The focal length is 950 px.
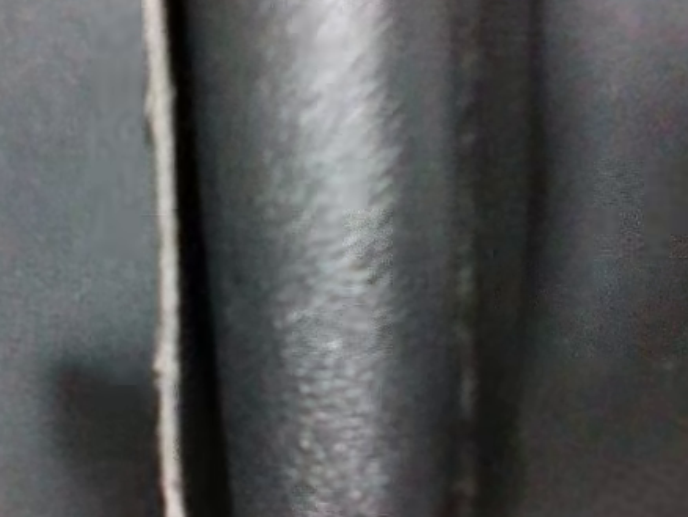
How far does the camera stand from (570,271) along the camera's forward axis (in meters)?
0.149

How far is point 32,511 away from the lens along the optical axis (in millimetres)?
157

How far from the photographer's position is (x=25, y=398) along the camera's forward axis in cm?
15.0

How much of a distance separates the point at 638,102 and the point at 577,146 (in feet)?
0.034

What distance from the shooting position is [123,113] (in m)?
0.136

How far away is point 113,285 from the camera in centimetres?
14.4

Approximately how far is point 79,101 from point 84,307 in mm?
32

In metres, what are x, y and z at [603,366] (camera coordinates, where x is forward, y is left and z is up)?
(0.155, -0.041, -0.017)

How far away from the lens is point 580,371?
0.508ft

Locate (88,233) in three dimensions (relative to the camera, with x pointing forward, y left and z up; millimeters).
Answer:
(141, 38, 4)

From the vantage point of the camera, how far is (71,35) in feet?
0.431

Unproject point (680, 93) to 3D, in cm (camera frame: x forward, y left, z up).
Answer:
(14.1, -4.8, 2.4)

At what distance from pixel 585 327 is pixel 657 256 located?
1.5 centimetres

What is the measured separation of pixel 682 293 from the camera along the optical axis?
15.2 centimetres

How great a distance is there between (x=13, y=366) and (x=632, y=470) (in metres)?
0.101

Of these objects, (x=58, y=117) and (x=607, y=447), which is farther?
(x=607, y=447)

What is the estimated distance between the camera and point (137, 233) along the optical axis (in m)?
0.142

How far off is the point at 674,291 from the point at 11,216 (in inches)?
3.98

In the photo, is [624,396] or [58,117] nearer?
[58,117]

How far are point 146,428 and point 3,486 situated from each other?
26 millimetres
